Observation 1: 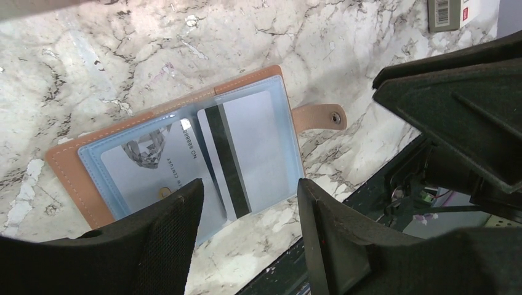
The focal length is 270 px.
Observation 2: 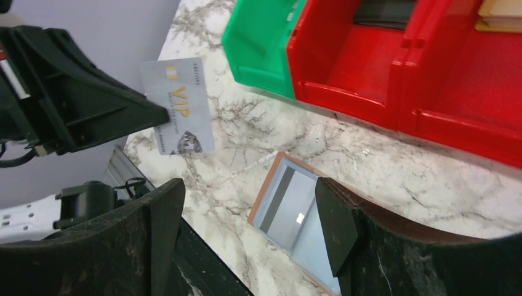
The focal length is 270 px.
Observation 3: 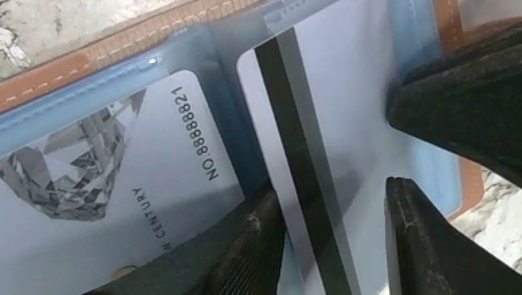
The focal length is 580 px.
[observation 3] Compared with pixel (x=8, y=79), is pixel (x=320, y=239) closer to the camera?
No.

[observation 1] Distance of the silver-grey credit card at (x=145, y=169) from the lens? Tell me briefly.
It's 16.0cm away.

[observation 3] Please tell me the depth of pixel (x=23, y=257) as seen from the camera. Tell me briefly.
Around 12.6cm.

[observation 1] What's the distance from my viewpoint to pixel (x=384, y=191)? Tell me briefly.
The camera is 34.7cm from pixel (x=384, y=191).

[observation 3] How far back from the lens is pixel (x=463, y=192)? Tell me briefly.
19.5cm.

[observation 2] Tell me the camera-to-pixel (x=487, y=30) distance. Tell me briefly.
Approximately 22.6cm.

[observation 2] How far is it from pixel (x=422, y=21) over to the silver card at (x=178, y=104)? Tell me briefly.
Around 20.2cm.

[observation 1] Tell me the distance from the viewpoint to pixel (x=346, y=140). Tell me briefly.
27.9cm.

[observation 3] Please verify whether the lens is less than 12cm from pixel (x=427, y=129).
No.

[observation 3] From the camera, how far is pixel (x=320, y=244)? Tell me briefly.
15.7cm or so.

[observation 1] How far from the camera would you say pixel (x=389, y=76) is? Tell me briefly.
Its depth is about 15.9cm.

